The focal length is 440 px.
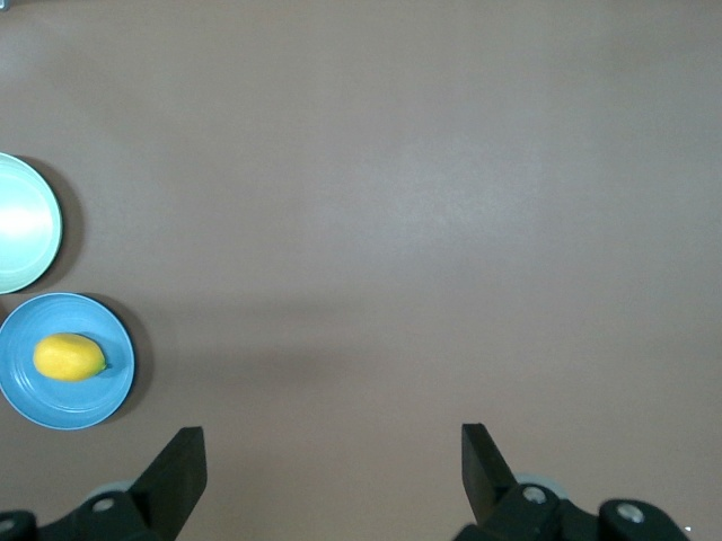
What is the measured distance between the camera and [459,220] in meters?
0.614

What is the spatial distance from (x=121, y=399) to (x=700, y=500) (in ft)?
2.793

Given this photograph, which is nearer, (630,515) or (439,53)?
(630,515)

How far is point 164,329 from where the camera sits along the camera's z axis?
0.631 metres

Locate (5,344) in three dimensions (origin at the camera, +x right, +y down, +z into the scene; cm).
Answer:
(-51.2, 10.3, 61.7)

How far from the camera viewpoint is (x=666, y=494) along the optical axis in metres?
0.635

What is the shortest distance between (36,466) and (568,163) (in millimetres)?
894

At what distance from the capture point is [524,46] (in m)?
0.597

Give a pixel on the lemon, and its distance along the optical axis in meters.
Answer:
[69, 357], 0.576 meters

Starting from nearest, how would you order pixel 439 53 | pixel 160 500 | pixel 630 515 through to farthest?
1. pixel 630 515
2. pixel 160 500
3. pixel 439 53

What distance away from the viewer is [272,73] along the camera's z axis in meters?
0.605

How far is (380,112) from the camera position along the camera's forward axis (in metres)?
0.606

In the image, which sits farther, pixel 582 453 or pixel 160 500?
pixel 582 453

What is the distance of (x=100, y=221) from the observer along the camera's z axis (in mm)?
623

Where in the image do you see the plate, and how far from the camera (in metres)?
(68, 408), 0.636 metres

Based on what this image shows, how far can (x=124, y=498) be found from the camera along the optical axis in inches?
4.19

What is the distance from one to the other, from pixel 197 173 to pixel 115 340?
0.270 metres

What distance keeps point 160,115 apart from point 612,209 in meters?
0.649

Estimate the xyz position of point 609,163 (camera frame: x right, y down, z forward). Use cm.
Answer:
(34.4, -15.2, 60.5)
